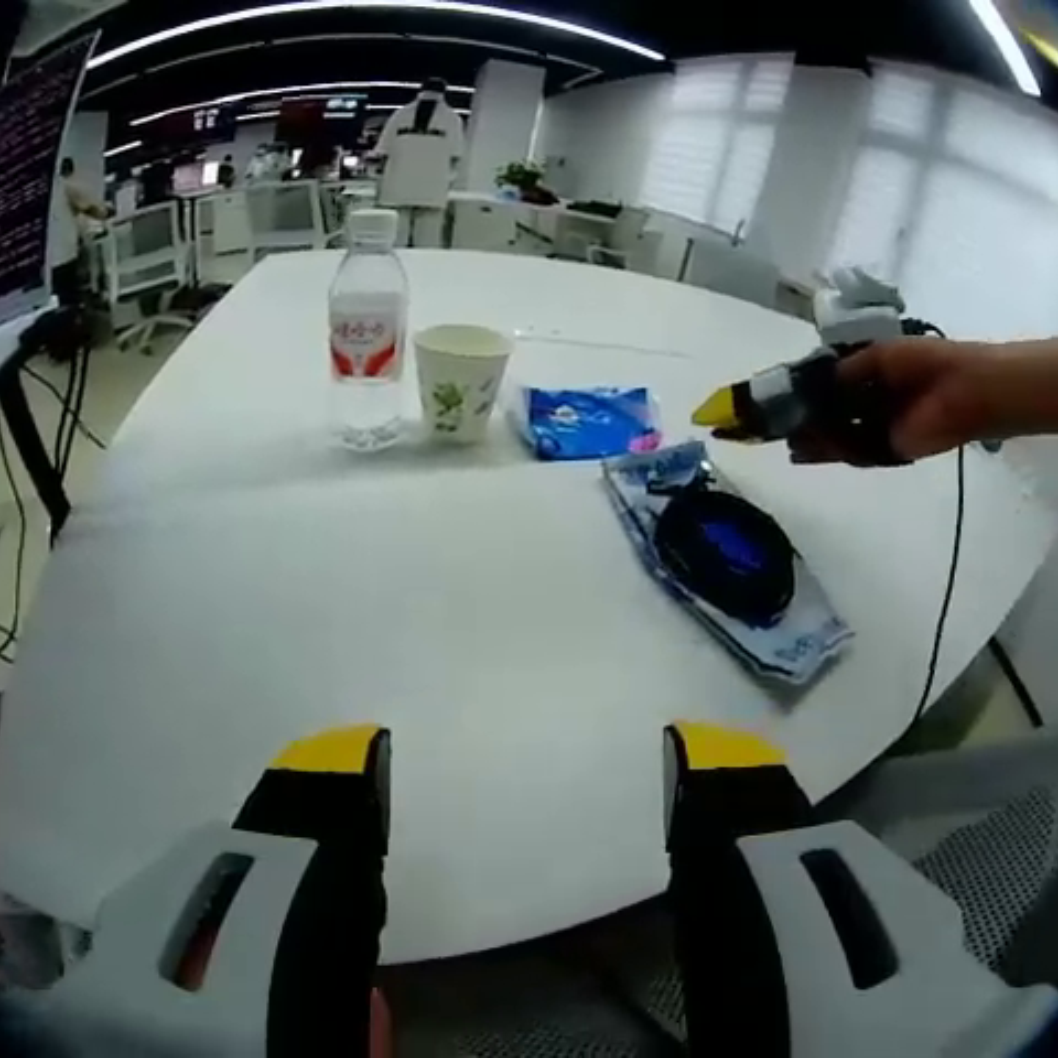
1. If the robot clears objects from left to right in the image, which does it pick first, the small blue packet located at (607, 419) or the bottle located at (371, 285)?
the bottle
2. The arm sets a ruler down so it separates the small blue packet located at (607, 419) from the bottle located at (371, 285). Which side of the ruler is the bottle located at (371, 285) on in the image, left or right?
left
3. If this were one lens of a stereo pair, which would show the larger disparity between left and right images: the bottle located at (371, 285) or the small blue packet located at (607, 419)?
the bottle
